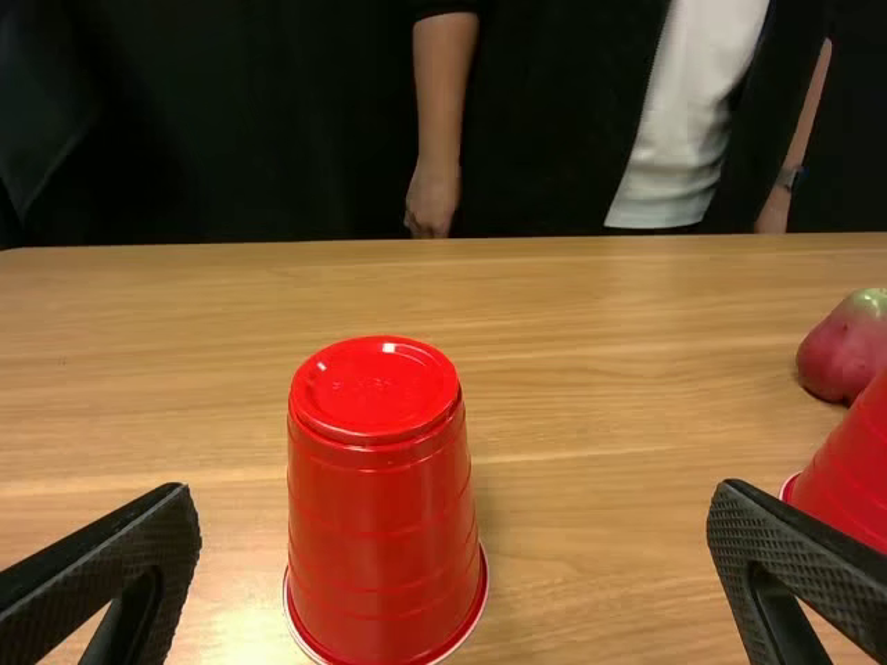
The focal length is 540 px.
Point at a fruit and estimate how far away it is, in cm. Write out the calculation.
Location: (841, 353)
Endpoints: (841, 302), (841, 401)
Apparent size = 401 − 302 = 99 px
Actual size ≈ 6.8 cm
Distance from the camera = focal length × actual size ÷ apparent size = 540 × 6.8 ÷ 99 = 37.1 cm
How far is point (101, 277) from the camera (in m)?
0.508
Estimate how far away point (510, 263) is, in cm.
56.1
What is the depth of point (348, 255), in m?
0.570
